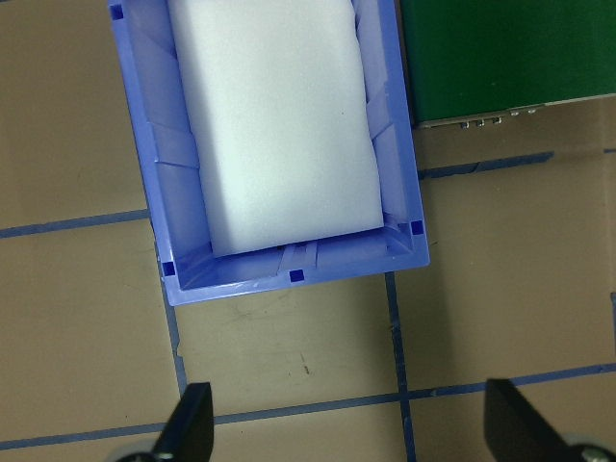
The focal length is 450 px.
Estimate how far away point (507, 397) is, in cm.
12.6
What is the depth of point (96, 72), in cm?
47.3
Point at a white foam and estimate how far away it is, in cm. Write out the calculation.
Pixel: (272, 72)
Edge pixels: (191, 128), (364, 100)
Apparent span = √((364 - 191)² + (128 - 100)²) = 175 px
True span ≈ 17.6 cm
Depth = focal length × true span / apparent span = 450 × 17.6 / 175 = 45.3 cm
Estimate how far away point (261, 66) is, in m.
0.439
